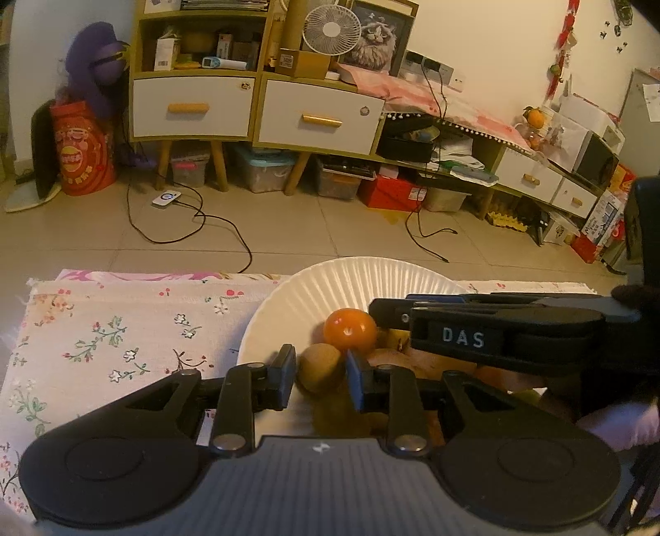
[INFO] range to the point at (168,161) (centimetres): 86
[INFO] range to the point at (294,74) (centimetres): 71
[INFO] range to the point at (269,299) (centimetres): 18
